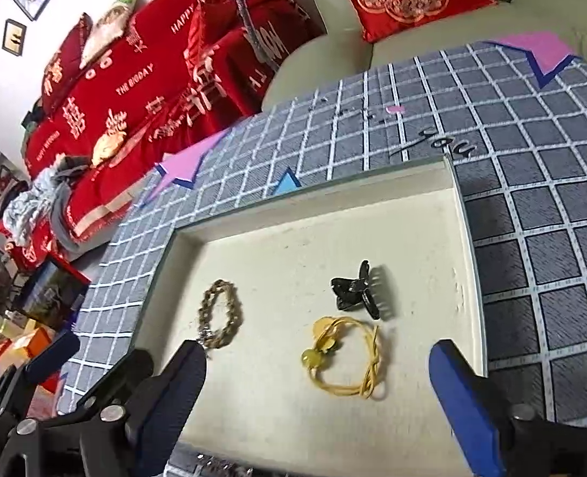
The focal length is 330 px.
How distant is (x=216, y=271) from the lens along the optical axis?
326 mm

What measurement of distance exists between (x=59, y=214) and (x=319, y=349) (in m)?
1.941

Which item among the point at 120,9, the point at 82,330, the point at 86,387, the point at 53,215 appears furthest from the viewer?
the point at 53,215

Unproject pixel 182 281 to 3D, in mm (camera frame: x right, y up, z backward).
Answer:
(-121, -45, -345)

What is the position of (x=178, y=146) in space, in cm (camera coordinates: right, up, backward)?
(-40.7, 32.7, -109.6)

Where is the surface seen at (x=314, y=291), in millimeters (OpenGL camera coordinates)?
(16, -40, -249)

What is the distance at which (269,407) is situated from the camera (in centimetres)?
20.8

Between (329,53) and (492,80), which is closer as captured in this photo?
(492,80)

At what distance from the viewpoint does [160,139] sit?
1125 mm

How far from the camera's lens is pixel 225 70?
0.841 meters

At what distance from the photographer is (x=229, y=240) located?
34.4 centimetres

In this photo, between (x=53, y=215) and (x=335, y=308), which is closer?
(x=335, y=308)

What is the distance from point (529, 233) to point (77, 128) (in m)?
2.420

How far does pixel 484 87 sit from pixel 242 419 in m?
0.399

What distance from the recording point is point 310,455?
0.174 metres

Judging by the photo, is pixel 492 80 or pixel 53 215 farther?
pixel 53 215

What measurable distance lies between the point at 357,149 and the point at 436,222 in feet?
0.450

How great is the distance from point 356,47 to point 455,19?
0.285 meters

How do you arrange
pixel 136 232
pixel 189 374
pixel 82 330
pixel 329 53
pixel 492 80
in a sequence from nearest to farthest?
pixel 189 374
pixel 492 80
pixel 82 330
pixel 136 232
pixel 329 53

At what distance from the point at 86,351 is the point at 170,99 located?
1459 millimetres

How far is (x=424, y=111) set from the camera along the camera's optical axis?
0.319 metres

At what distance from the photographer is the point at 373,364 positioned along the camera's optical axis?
18.4 centimetres

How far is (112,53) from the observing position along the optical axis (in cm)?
143.5
